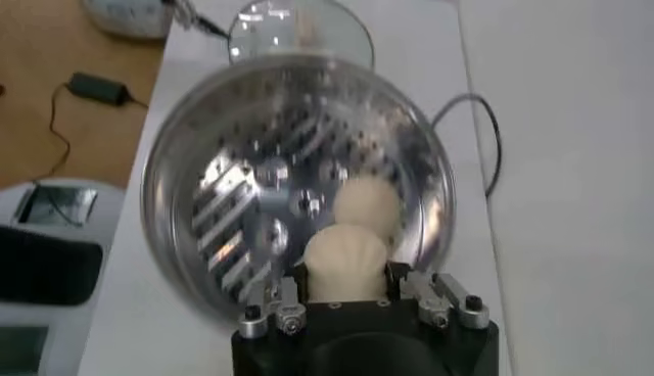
Operator: what is distance of the point at (158, 188) to the camera
In cm, please.
Robot: The camera is 33cm from the point at (158, 188).
Operator: How far back from the lens is the point at (633, 148)? In cm, please.
Robot: Its depth is about 61cm.
Operator: please estimate depth for the point at (495, 310)
In cm, please.
Robot: Roughly 54cm.
Operator: What's the z-distance of the point at (606, 332) from the camera? In cm, please.
Robot: Looks like 52cm.
Operator: Tell me how far into the scene the point at (334, 166) sits, measured from the camera. In cm, please.
Robot: 41cm.
Operator: Tell me the distance between the point at (495, 310) and the point at (633, 148). In cm, please.
Robot: The distance is about 40cm.
Operator: How long would a straight line from the point at (258, 59) to the point at (334, 166) be? In cm, please.
Robot: That's roughly 15cm.
